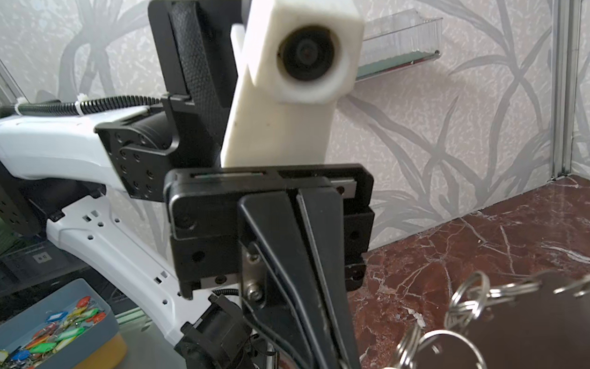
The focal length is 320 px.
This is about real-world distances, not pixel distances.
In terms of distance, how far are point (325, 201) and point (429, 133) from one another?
62.6cm

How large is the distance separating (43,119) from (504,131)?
0.792 meters

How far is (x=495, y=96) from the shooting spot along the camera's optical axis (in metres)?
0.662

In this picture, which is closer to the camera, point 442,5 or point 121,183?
point 121,183

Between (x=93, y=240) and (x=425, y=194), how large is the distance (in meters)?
0.634

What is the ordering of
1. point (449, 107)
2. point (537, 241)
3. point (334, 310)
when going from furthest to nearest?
1. point (449, 107)
2. point (537, 241)
3. point (334, 310)

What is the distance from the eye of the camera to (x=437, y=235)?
0.624 m

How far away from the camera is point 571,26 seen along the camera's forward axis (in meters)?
0.593

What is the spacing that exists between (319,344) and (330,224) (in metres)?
0.048

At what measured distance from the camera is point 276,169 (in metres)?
0.161

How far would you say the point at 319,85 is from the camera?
11.8cm

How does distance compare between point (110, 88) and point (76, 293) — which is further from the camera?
point (76, 293)

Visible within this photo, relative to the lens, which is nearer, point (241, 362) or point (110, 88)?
point (241, 362)

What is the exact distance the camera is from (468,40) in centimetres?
63.1

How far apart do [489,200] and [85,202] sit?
800mm

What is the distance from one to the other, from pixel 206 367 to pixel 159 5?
1.204ft

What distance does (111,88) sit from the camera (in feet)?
2.150

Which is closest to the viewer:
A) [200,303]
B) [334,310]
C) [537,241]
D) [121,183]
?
[334,310]

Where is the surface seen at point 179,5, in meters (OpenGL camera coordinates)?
(-0.059, 0.088, -0.192)

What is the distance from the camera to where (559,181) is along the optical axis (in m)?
0.628

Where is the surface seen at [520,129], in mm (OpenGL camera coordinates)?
(527, 122, -681)

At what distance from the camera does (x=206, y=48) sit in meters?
0.195

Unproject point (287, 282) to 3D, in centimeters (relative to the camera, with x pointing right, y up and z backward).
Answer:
(-0.2, -3.4, -11.4)
